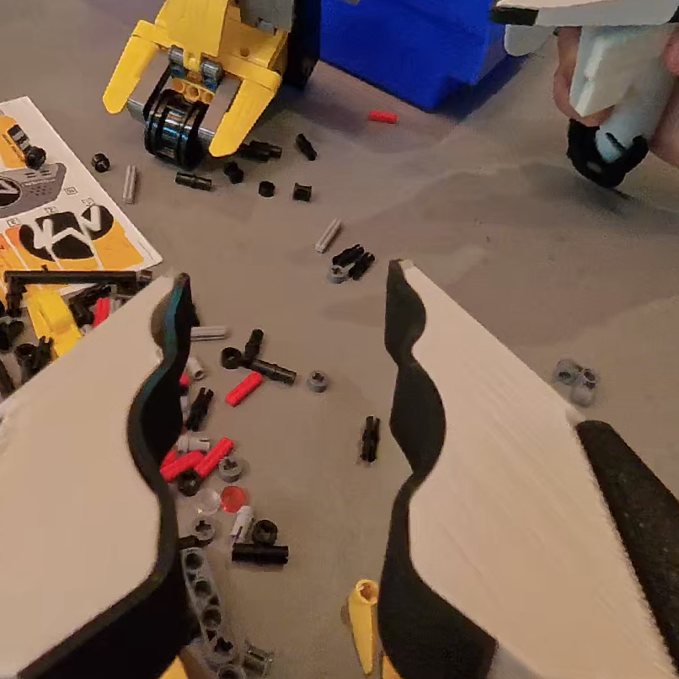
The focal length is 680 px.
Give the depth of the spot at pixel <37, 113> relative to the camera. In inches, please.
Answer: 12.2
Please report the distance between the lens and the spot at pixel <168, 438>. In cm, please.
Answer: 10.6
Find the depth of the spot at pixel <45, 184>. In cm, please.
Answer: 27.8
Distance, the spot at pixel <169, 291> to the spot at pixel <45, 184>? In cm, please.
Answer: 19.1
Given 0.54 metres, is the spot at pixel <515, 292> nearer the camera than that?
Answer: yes
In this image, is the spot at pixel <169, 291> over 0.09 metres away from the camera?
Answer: yes
